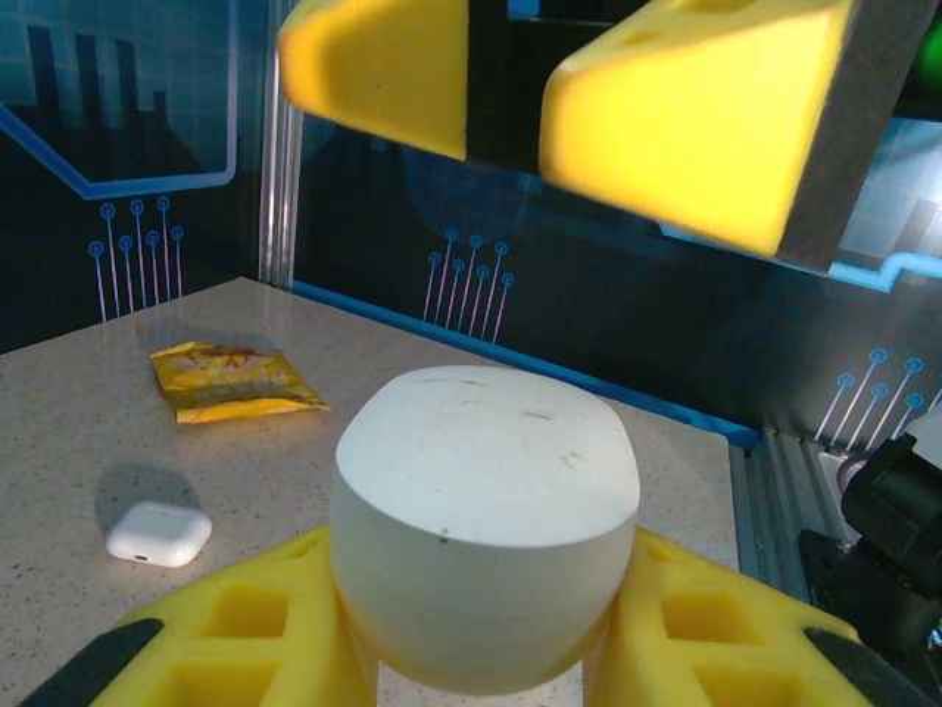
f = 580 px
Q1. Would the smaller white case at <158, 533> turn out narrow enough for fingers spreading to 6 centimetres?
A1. yes

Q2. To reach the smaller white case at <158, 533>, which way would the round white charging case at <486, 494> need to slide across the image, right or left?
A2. left

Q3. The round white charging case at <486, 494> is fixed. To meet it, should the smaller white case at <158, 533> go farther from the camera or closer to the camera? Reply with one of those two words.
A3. closer

